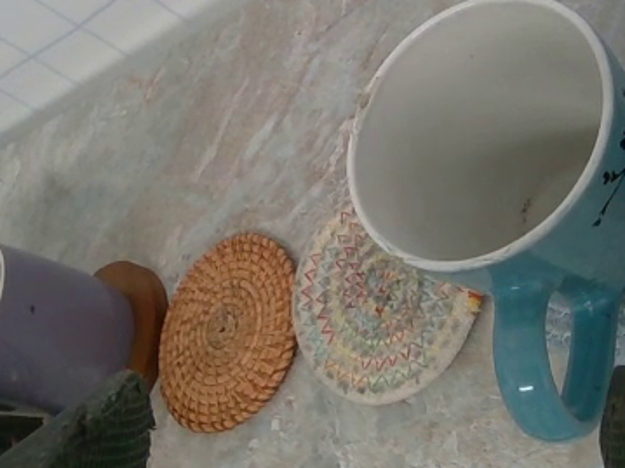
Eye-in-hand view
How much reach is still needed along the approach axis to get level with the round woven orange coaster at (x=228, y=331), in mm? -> 217 mm
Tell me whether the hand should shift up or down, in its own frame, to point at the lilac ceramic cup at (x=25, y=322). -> down
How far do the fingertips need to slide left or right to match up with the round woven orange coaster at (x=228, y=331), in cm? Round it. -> 8 cm to the left
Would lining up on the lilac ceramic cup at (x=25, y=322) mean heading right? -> no
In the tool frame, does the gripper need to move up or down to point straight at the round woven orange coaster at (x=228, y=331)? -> down
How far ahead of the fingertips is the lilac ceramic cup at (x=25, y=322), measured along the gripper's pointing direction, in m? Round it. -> 0.20 m
